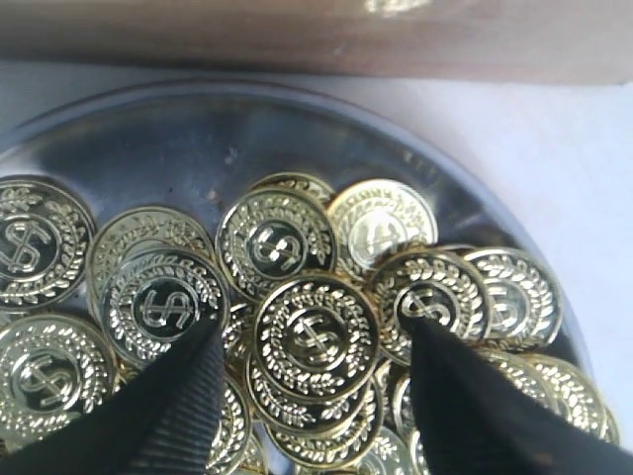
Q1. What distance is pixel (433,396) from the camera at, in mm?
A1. 100 millimetres.

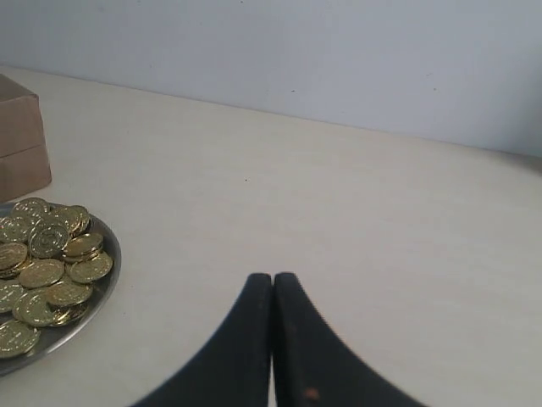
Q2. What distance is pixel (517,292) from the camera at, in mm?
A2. 375 millimetres.

